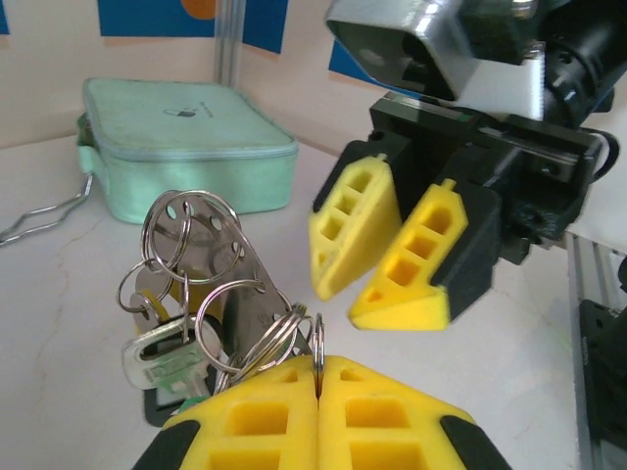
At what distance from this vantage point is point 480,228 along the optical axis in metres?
0.133

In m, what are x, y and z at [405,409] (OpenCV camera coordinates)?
(0.016, 0.031, 0.068)

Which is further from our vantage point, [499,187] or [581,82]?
[581,82]

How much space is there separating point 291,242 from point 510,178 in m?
0.328

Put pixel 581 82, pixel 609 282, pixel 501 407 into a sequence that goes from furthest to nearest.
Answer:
pixel 609 282, pixel 501 407, pixel 581 82

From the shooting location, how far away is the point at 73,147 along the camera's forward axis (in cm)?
53.7

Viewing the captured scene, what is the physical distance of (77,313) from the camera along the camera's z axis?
0.309 meters

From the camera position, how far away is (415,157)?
0.567 feet

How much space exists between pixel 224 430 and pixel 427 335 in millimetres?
333

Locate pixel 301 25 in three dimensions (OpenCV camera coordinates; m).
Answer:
(-0.024, -0.395, 0.725)

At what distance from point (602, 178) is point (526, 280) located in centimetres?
24.8

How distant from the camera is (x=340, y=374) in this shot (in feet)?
0.266

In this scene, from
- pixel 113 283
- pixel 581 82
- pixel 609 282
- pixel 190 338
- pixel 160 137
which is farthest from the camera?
pixel 609 282

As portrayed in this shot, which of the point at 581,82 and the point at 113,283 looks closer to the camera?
the point at 581,82

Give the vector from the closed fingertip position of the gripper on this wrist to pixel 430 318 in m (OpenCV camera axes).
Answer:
(0.042, -0.003, 0.051)

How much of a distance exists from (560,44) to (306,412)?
0.641 ft

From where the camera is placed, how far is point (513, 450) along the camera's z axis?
0.927 ft

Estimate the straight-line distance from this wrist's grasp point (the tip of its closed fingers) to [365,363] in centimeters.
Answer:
24.6

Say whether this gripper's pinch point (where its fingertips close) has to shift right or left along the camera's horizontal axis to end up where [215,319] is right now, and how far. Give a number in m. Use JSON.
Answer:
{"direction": "left", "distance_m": 0.030}

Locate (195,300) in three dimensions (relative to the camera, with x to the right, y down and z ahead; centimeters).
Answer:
(-3.5, 1.9, 11.3)

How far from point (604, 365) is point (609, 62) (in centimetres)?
30.5

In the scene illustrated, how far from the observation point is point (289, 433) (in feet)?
0.202

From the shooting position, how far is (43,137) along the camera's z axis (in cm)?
57.0

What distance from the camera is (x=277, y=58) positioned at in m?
0.774

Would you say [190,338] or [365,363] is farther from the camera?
[365,363]

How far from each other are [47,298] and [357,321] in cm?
29.1

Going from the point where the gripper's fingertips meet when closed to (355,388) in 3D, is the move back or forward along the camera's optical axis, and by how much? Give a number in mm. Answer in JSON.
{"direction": "back", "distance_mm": 20}
